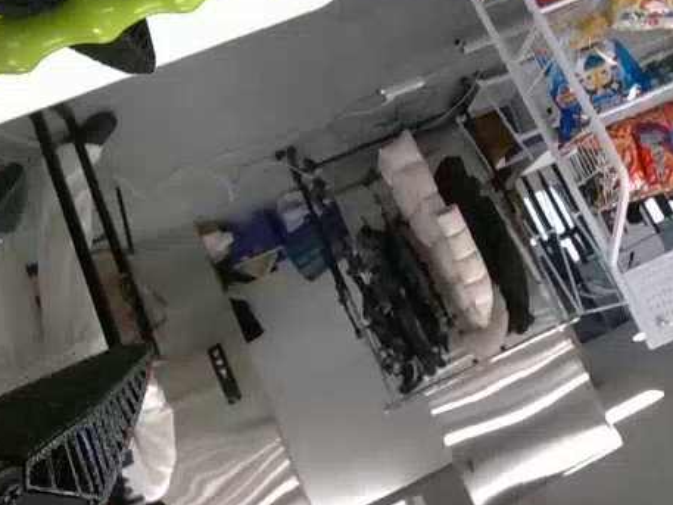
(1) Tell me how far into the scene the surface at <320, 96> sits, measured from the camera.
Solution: The surface at <320, 96> sits about 2.81m away.
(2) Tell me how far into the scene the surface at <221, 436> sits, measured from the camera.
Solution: The surface at <221, 436> sits about 3.67m away.
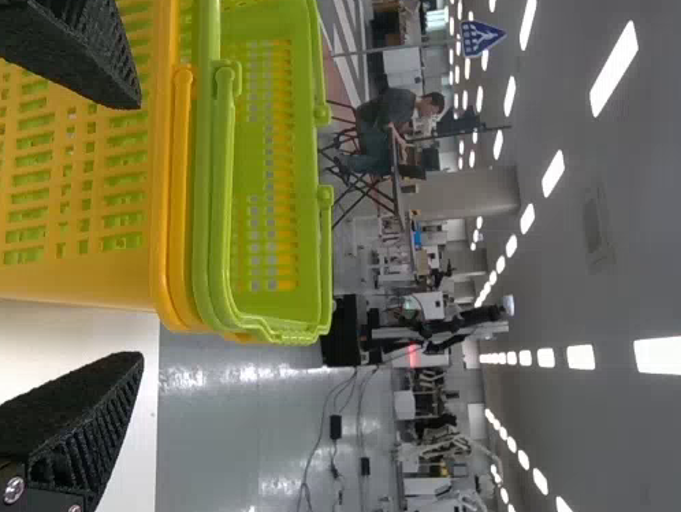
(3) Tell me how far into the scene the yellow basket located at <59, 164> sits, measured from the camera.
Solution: The yellow basket located at <59, 164> sits about 0.32m away.
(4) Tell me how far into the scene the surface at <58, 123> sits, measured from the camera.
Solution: The surface at <58, 123> sits about 0.32m away.
